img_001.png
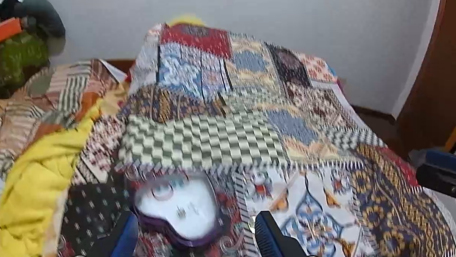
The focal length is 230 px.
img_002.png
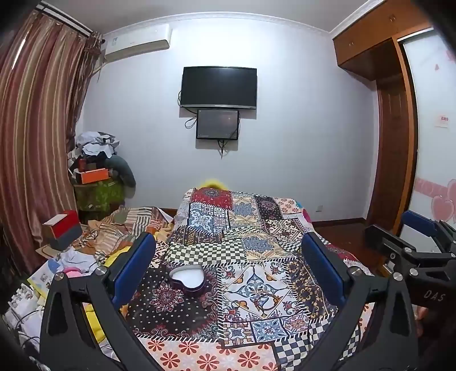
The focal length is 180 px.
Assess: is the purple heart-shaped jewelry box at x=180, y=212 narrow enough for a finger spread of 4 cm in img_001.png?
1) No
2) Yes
1
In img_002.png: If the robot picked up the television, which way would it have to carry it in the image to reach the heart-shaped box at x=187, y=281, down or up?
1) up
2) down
2
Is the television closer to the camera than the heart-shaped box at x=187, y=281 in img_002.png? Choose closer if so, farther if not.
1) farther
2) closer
1
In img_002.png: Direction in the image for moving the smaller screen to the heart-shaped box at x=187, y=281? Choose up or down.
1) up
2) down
2
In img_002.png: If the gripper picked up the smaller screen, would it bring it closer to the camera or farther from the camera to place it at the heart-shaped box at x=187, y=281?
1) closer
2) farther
1
